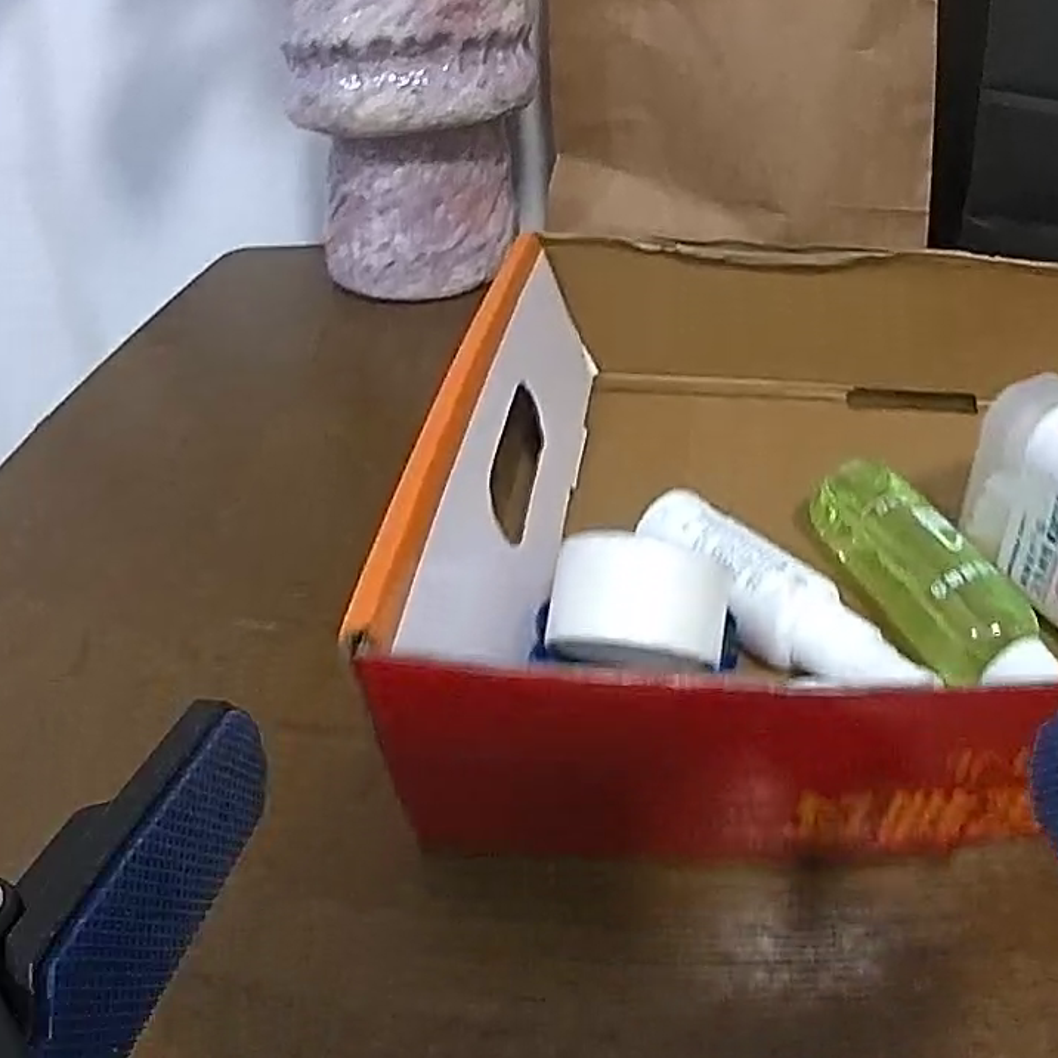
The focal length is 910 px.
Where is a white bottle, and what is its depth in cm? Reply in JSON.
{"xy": [795, 621], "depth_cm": 23.7}
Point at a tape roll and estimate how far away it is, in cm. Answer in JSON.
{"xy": [631, 600], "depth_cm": 20.6}
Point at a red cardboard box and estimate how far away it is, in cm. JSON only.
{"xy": [615, 374], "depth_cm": 38.0}
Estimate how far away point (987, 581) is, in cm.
23.6
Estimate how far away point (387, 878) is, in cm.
19.1
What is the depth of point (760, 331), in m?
0.367
